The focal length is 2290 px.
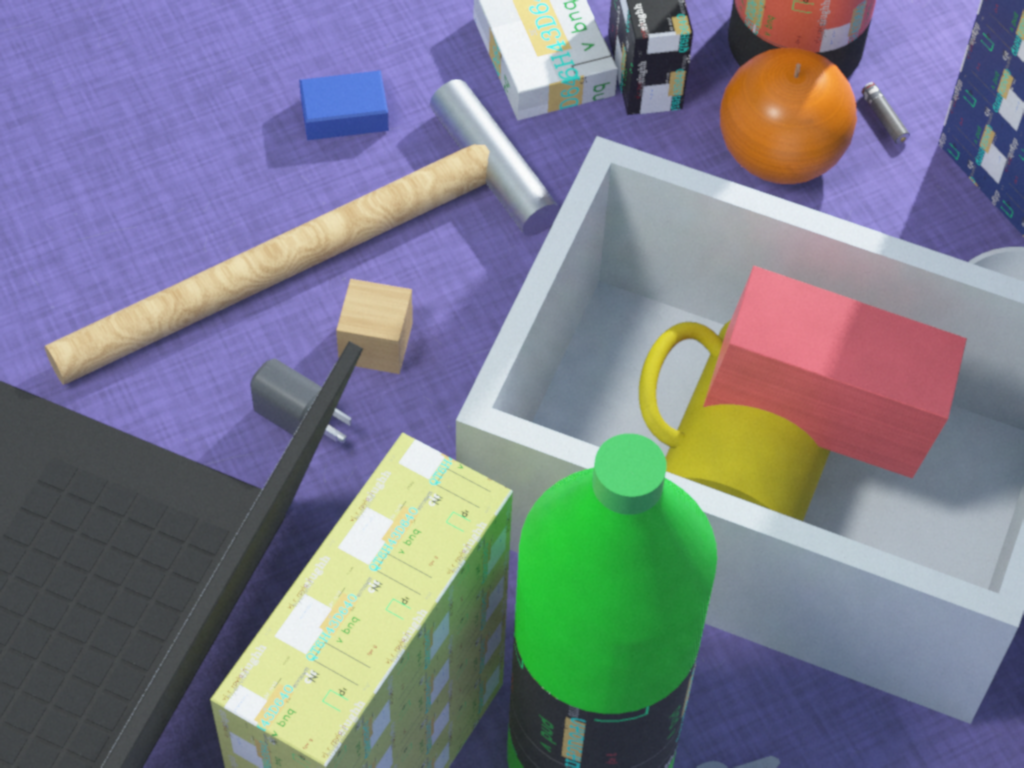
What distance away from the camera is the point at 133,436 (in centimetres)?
129.4

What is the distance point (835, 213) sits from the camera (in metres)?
1.400

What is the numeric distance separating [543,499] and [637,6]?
466 millimetres

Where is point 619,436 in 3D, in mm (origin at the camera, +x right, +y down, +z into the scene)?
(45, 22, 954)

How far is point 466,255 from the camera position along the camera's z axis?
1.377 meters

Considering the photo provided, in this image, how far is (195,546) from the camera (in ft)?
4.122

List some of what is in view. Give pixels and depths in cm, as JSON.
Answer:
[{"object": "charger", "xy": [287, 398], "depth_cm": 127.9}, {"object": "block", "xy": [839, 370], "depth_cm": 118.9}]

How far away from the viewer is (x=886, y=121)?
4.685ft

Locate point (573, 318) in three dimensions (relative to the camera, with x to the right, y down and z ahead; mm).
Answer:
(36, -38, 1326)

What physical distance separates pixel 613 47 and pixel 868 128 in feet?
0.554

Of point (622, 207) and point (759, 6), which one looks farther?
point (759, 6)

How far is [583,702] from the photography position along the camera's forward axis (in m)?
1.051

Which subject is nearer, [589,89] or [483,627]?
[483,627]

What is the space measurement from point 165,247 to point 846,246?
1.350ft

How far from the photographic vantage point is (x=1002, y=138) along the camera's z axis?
4.471 feet

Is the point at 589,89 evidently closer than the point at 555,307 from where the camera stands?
No

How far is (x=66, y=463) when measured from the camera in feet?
4.204

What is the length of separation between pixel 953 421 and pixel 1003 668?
0.154 meters
